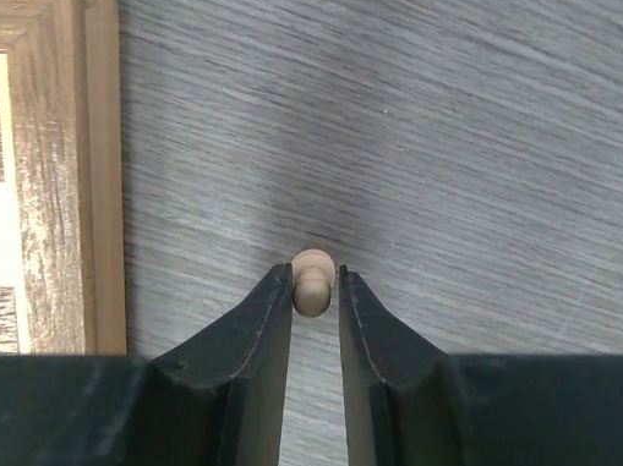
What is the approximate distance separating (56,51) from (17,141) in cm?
2.6

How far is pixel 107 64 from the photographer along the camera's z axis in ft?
0.445

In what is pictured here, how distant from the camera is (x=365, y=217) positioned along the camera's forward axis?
0.157 metres

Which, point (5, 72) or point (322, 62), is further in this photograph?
point (322, 62)

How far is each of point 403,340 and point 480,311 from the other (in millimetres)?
87

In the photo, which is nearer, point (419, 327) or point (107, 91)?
point (107, 91)

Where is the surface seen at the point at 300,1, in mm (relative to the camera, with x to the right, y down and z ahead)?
(-3, -68, 139)

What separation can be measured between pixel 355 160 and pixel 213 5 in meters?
0.063

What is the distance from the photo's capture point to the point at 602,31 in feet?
0.462

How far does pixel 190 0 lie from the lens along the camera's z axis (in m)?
0.139

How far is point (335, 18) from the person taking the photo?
0.461ft

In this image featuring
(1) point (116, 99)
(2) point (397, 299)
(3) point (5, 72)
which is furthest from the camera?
(2) point (397, 299)

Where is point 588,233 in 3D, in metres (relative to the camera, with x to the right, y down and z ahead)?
(0.093, 0.000, 0.158)

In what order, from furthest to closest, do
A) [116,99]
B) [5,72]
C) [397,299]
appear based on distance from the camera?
[397,299] → [116,99] → [5,72]

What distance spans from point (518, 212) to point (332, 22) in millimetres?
85

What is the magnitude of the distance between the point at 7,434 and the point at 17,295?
123 millimetres

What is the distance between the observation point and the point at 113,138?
141 millimetres

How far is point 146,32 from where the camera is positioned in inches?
5.58

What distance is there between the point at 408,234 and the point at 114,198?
0.304 ft

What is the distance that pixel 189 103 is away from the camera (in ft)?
0.483

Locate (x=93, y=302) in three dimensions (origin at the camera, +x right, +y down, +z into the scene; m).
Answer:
(-0.063, 0.020, 0.141)

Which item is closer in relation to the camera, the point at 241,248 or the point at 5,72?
the point at 5,72

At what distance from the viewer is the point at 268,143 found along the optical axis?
0.493 feet
